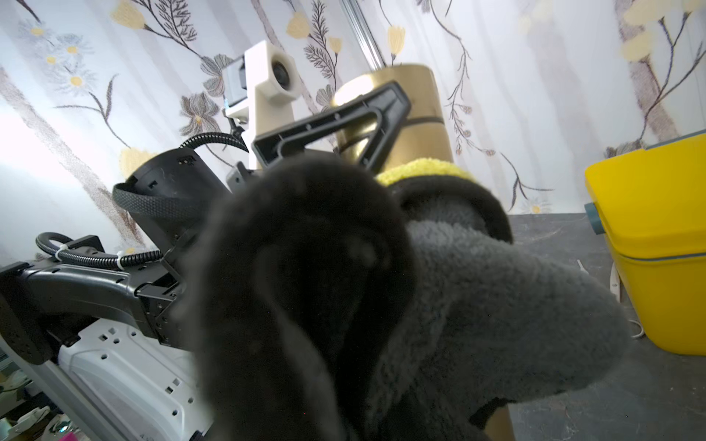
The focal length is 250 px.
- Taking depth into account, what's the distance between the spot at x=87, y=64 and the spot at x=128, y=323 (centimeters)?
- 60.8cm
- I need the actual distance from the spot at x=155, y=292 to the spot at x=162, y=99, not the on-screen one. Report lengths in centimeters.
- 57.1cm
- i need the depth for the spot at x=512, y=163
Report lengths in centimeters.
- 65.3cm
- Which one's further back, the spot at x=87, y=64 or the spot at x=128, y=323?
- the spot at x=87, y=64
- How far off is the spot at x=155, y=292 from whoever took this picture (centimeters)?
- 22.1cm
